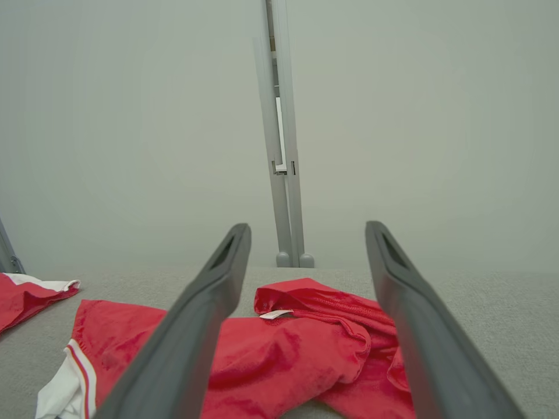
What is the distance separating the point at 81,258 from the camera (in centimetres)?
100.2

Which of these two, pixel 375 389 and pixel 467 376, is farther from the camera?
pixel 375 389

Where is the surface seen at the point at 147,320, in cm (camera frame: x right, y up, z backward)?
(-14.8, -12.6, -33.1)

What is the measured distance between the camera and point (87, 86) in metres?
0.795

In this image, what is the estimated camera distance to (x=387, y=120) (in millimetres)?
643

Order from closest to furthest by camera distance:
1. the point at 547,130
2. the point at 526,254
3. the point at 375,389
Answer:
the point at 375,389, the point at 547,130, the point at 526,254

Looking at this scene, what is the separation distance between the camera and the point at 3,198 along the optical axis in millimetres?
994

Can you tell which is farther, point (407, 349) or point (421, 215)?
point (421, 215)

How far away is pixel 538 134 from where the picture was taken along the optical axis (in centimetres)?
58.2

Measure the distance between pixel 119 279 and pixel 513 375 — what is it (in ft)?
1.855

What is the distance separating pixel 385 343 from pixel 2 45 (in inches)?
47.24

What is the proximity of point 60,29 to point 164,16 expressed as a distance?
30.7cm

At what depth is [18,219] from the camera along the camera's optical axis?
3.310 feet

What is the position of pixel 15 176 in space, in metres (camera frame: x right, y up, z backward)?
(-0.857, 0.107, -0.952)

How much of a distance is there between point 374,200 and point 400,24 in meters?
0.390

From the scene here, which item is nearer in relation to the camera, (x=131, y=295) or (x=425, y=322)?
(x=425, y=322)

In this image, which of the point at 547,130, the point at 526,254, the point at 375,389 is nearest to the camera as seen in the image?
the point at 375,389

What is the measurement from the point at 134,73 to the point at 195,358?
2.846 feet

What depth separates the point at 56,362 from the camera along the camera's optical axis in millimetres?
331

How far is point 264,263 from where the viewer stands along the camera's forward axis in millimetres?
853

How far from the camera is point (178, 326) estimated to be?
0.067m

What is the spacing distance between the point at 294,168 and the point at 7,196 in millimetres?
993

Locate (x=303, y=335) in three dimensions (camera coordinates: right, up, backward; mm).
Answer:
(21, -112, -253)
